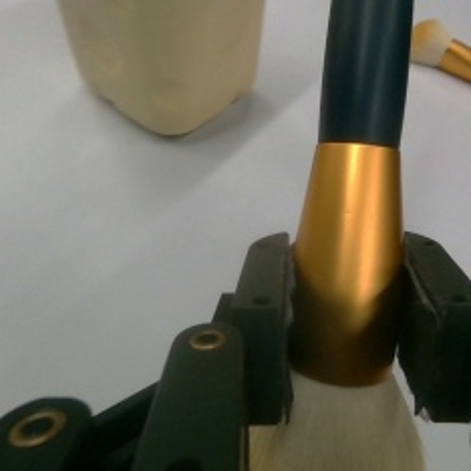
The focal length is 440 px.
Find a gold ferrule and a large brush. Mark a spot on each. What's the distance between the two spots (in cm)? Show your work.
Gold ferrule: at (349, 246), depth ≈ 7.5 cm
Large brush: at (349, 441), depth ≈ 7.7 cm
Offset across the image ≈ 3.5 cm
Depth offset = 7.7 - 7.5 = 0.2 cm
Straight-line distance = sqrt(offset across the image^2 + depth offset^2) = sqrt(3.5^2 + 0.2^2) = 3.5 cm
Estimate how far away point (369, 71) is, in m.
0.073
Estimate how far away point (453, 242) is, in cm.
23.6
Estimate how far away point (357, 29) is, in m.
0.072
